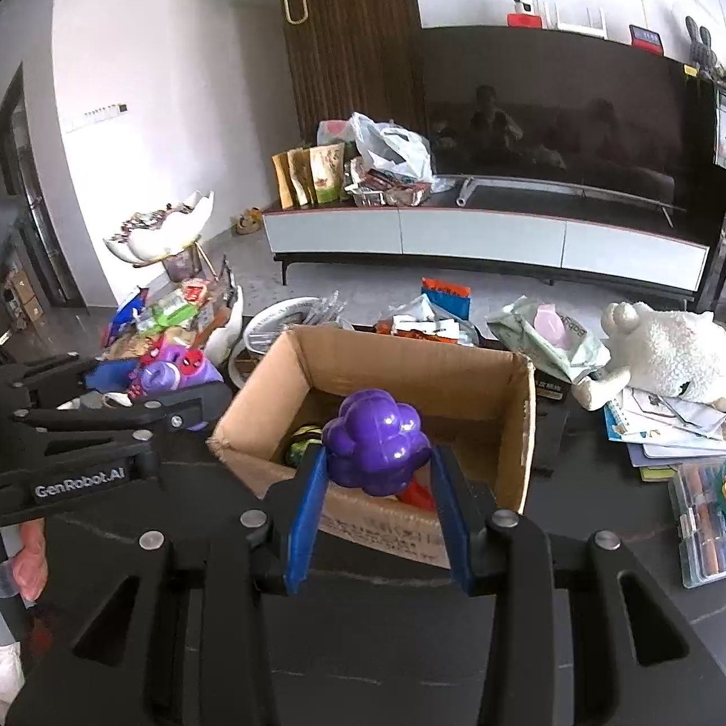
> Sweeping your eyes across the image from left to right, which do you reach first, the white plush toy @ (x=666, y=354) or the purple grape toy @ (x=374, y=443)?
The purple grape toy
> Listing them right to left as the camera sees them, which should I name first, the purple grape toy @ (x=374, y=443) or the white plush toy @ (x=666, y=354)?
The white plush toy
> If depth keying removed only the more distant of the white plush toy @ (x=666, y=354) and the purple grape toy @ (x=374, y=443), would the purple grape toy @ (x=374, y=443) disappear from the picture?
No
